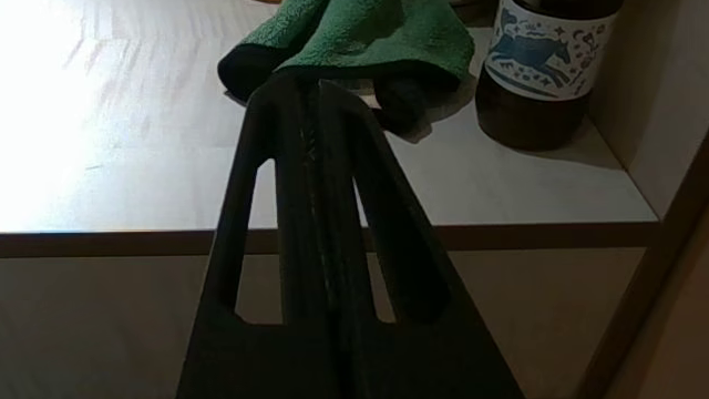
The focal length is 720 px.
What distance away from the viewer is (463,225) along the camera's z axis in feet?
1.321

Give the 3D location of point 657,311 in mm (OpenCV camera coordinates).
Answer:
(184, 68, 474)

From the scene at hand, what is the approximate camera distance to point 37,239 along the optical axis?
359 mm

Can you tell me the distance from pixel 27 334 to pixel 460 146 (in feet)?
0.923

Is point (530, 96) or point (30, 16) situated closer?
point (530, 96)

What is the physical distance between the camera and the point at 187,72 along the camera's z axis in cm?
47.7

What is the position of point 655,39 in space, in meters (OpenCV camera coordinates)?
(0.162, -0.088, 0.406)

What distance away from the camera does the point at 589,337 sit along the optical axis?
1.602 feet

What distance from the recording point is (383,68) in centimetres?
43.6

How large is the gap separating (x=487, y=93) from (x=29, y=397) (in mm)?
343

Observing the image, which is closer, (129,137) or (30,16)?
(129,137)

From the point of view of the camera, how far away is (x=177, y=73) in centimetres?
47.6

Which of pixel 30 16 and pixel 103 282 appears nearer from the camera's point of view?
pixel 103 282

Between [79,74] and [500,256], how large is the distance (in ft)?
0.970

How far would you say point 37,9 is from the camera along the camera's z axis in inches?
20.51

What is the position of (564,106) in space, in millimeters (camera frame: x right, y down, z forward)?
(119, -54, 427)

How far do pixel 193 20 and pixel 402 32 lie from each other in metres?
0.174

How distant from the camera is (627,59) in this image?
43.0 centimetres

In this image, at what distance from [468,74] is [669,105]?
140mm

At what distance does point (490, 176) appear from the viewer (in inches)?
17.01

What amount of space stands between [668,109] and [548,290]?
12.4 centimetres
